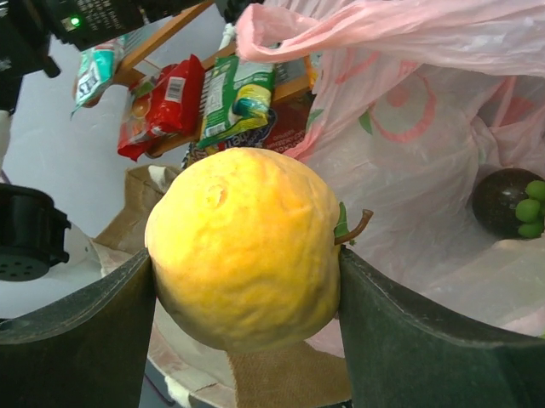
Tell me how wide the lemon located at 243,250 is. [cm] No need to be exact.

7

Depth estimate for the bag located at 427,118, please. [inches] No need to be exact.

14

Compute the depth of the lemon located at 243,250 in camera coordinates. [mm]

111

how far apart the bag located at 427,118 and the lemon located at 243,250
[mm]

322

